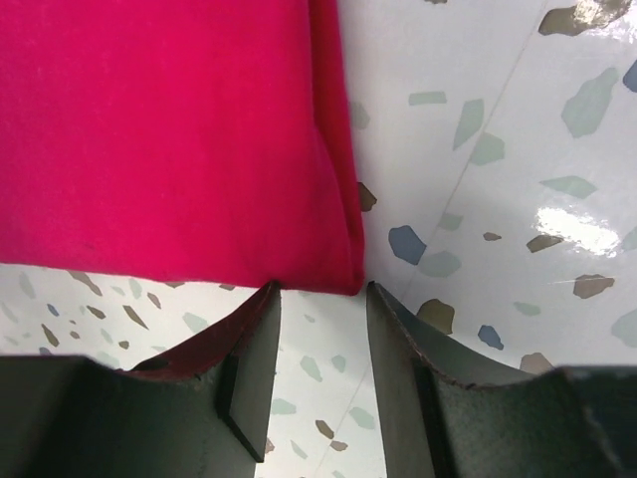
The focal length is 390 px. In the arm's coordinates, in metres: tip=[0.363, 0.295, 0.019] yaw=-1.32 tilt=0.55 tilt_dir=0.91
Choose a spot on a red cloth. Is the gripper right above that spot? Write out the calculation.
Red cloth: at (175, 141)
Going straight down, the gripper lands at: (322, 292)
Error right in the image ~ -0.050 m
Error up in the image ~ 0.054 m
Image right, in the arm's axes = (cos(yaw), sin(yaw)) = (cos(-1.32), sin(-1.32)) = (0.248, -0.969)
Image up, in the arm's axes = (-sin(yaw), cos(yaw)) = (0.969, 0.248)
Move = error right * image right + error up * image up = -0.050 * (0.248, -0.969) + 0.054 * (0.969, 0.248) = (0.040, 0.062) m
Target = tip + move = (0.363, 0.295) + (0.040, 0.062) = (0.403, 0.357) m
Distance to move = sqrt(0.040**2 + 0.062**2) = 0.074 m
Lined up (within 0.02 m)? 0.074 >= 0.02, so no
